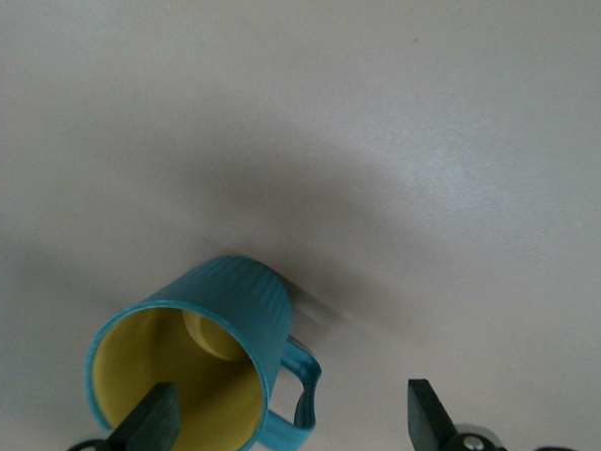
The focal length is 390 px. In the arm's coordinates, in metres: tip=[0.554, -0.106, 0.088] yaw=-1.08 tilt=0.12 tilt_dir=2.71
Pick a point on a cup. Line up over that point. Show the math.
Cup: at (211, 333)
Going straight down, the gripper lands at: (314, 310)
Gap right in the picture: about -0.067 m
Gap up in the picture: about -0.015 m
Picture right, in the arm's axes = (cos(yaw), sin(yaw)) = (cos(-1.08), sin(-1.08)) = (0.471, -0.882)
Picture up, in the arm's axes = (-sin(yaw), cos(yaw)) = (0.882, 0.471)
Move = gap right * picture right + gap up * picture up = -0.067 * (0.471, -0.882) + (-0.015) * (0.882, 0.471) = (-0.045, 0.052) m
Target = tip + move = (0.554, -0.106) + (-0.045, 0.052) = (0.509, -0.054) m
Distance to move = sqrt((-0.045)^2 + 0.052^2) = 0.069 m
Already lined up (within 0.02 m)? 0.069 >= 0.02, so no
